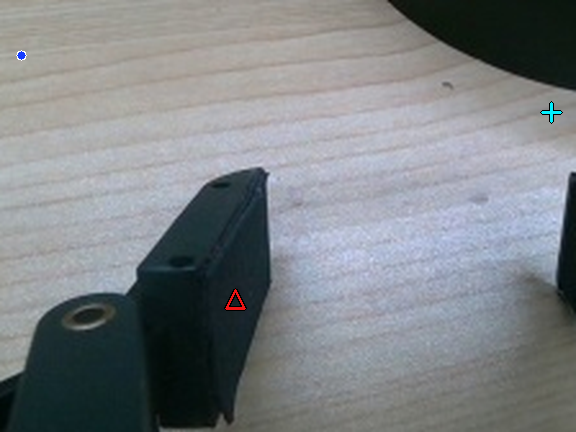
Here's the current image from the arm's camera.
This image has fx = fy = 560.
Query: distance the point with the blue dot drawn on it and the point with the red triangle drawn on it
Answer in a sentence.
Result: My estimate is 9.9 centimetres.
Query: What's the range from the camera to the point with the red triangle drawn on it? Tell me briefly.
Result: 7.8 centimetres or so.
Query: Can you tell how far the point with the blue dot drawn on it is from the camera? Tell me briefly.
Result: Roughly 14.2 centimetres from the viewpoint.
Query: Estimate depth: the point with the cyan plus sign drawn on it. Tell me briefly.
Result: Somewhere near 12.2 centimetres.
